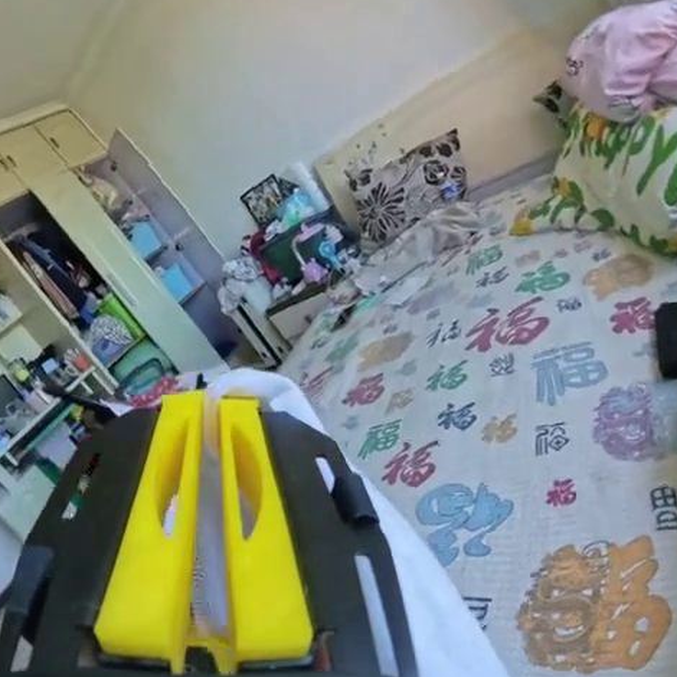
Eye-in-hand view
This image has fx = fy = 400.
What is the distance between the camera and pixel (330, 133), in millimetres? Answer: Its depth is about 2099 millimetres.
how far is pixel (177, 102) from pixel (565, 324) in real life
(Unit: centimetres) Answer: It's about 251.2 centimetres.
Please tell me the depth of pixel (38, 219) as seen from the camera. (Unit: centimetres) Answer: The camera is 227.1 centimetres from pixel (38, 219).
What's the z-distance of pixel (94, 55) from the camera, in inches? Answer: About 84.0 inches from the camera.
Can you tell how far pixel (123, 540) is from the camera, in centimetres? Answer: It's about 6.0 centimetres away.
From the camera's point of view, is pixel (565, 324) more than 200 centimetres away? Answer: no
